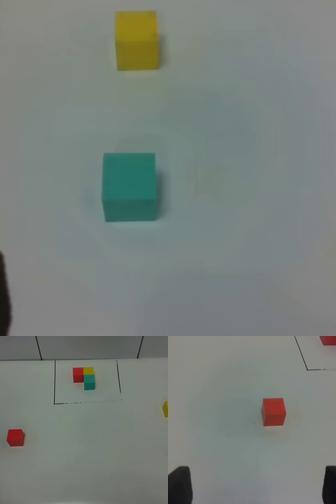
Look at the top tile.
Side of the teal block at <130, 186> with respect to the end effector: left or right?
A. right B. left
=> B
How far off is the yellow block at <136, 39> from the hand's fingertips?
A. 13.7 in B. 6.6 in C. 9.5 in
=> A
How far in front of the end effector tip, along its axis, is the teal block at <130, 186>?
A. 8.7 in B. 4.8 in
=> A
